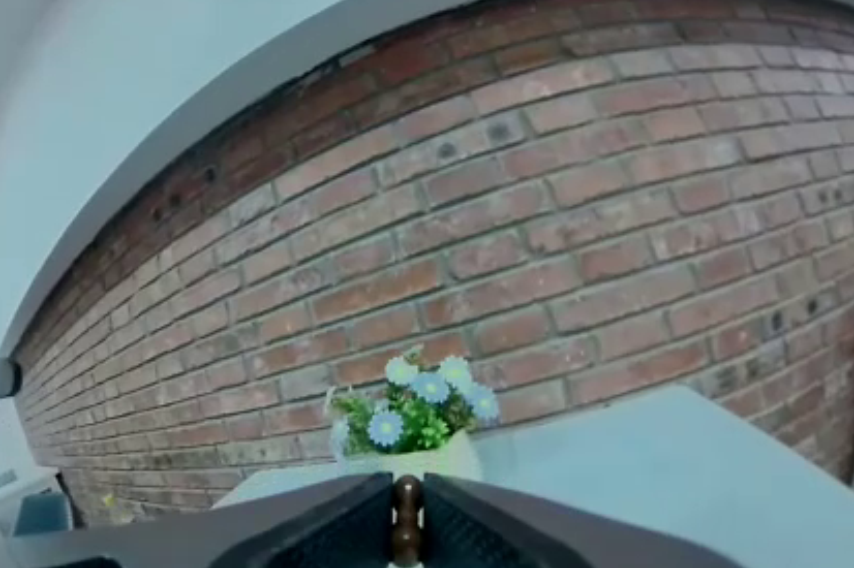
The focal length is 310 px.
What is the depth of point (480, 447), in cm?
45.6
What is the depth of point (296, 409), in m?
0.558
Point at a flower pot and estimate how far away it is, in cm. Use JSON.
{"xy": [455, 459], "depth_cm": 32.6}
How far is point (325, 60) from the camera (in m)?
0.458
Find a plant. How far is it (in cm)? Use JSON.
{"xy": [429, 403], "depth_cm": 30.0}
